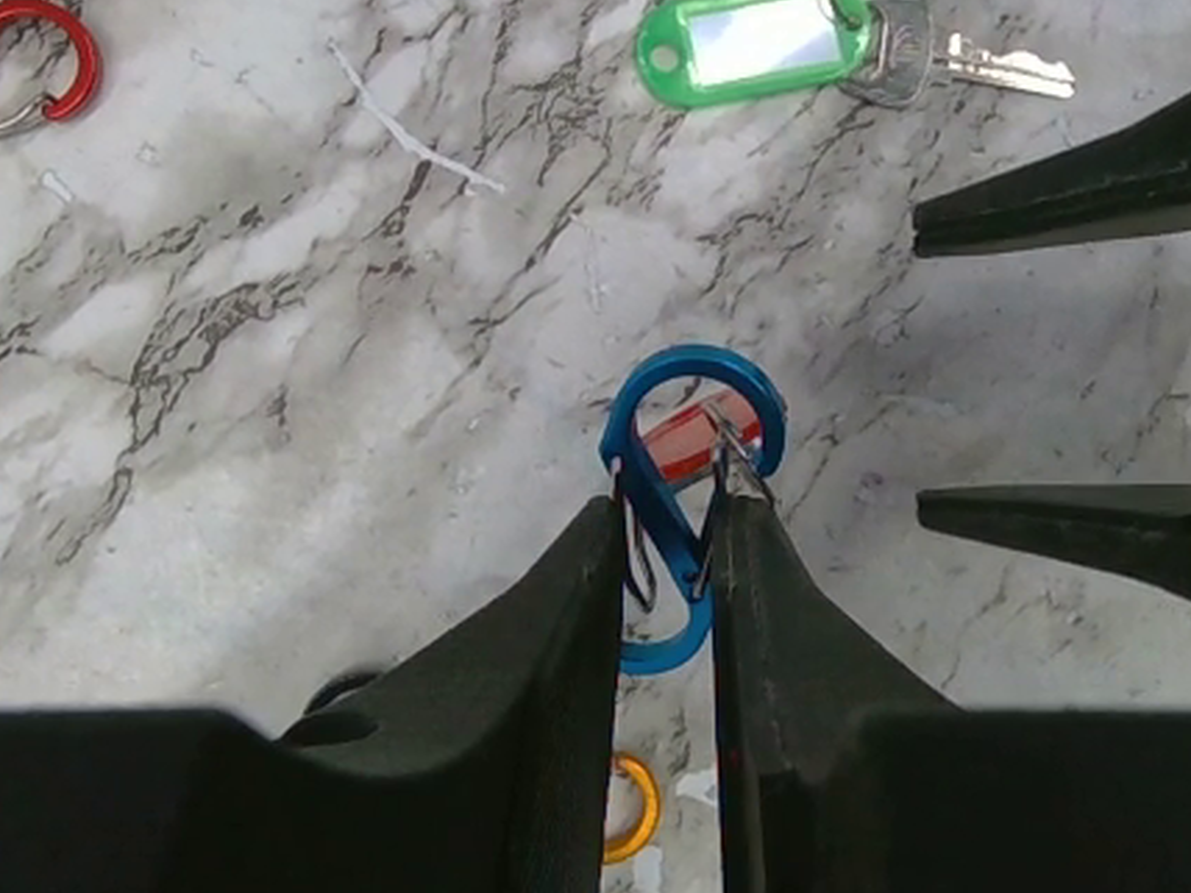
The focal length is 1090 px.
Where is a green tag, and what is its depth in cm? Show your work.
Position in the image: (780, 37)
Opposite edges: (637, 62), (872, 19)
Size in the image = sqrt((872 - 637)^2 + (62 - 19)^2) = 239 px
Physical size: about 4.9 cm
Distance from the camera = focal length * physical size / size in the image = 1090 * 4.9 / 239 = 22.3 cm
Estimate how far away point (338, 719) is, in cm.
7.5
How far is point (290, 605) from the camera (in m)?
0.206
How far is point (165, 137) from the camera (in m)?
0.203
